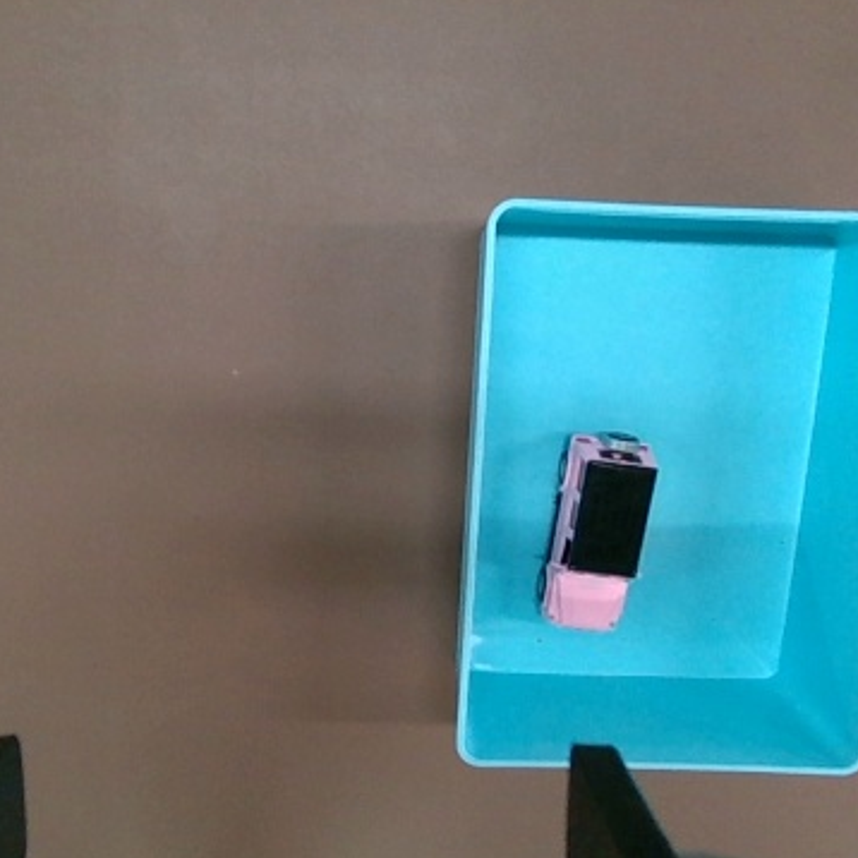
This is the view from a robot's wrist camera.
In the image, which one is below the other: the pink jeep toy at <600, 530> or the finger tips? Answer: the finger tips
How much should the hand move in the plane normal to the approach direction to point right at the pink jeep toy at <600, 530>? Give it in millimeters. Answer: right by 154 millimeters, down by 45 millimeters
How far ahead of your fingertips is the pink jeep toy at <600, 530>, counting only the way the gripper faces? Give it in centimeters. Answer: 38.3 centimeters
